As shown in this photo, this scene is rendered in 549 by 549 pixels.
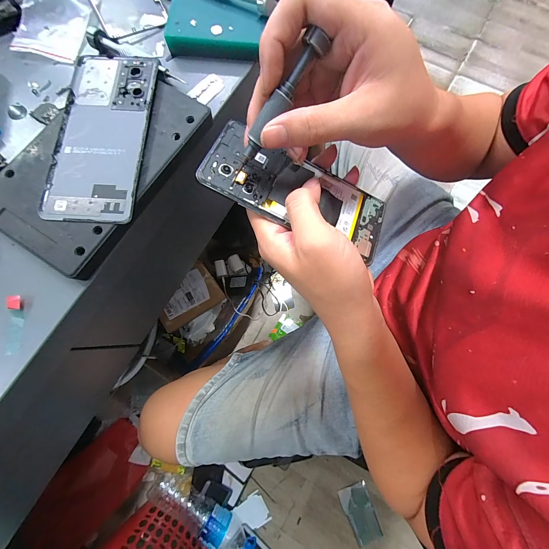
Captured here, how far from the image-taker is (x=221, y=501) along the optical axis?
74.0 cm

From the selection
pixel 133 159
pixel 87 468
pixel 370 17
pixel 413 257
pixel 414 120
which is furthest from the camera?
pixel 87 468

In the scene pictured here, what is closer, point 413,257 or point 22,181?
point 22,181

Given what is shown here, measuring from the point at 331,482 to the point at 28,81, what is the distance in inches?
42.34

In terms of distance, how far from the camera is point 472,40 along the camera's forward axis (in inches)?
46.69

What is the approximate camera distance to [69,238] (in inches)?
7.75

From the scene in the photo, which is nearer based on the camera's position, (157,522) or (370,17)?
(370,17)

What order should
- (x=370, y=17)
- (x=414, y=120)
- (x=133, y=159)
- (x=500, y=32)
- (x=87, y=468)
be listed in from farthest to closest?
(x=500, y=32), (x=87, y=468), (x=133, y=159), (x=414, y=120), (x=370, y=17)

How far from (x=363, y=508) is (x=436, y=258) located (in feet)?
2.842

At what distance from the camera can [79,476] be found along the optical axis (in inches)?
25.29

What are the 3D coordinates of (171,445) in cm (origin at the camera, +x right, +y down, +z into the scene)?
(-14.3, 23.9, 36.1)

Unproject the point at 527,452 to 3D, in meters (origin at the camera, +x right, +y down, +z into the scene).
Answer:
(0.146, 0.103, 0.149)

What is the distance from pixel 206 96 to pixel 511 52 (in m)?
1.684

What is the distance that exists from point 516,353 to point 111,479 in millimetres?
905

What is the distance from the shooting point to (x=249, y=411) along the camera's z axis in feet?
1.195

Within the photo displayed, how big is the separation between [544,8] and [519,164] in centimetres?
186.0

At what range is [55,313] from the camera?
20.1 centimetres

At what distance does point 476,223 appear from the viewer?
0.277m

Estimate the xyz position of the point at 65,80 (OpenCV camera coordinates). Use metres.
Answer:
(-0.200, -0.186, 0.247)

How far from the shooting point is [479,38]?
1.186m

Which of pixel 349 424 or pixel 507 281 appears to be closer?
pixel 507 281

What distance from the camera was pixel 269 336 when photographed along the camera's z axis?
0.897 m

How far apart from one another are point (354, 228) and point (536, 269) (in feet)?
0.451
